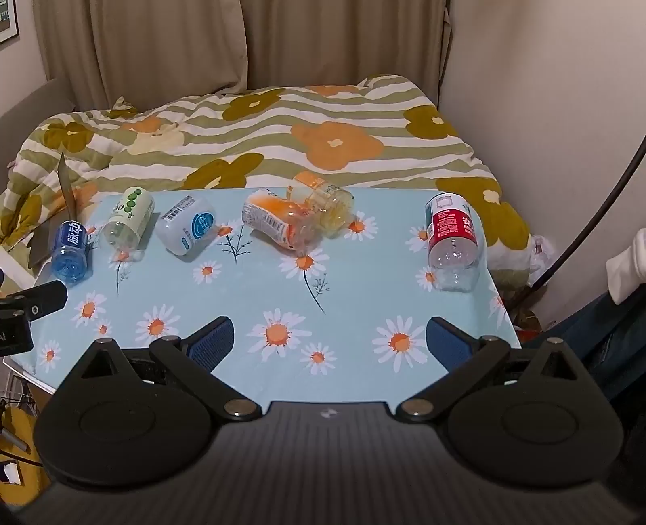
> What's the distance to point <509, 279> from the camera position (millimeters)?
529 millimeters
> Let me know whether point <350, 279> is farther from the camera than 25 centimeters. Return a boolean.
true
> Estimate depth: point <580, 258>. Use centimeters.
56.4 centimeters
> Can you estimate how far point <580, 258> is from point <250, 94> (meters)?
1.387 meters
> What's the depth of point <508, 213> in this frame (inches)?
21.0 inches
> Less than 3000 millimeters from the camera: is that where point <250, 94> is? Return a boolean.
true
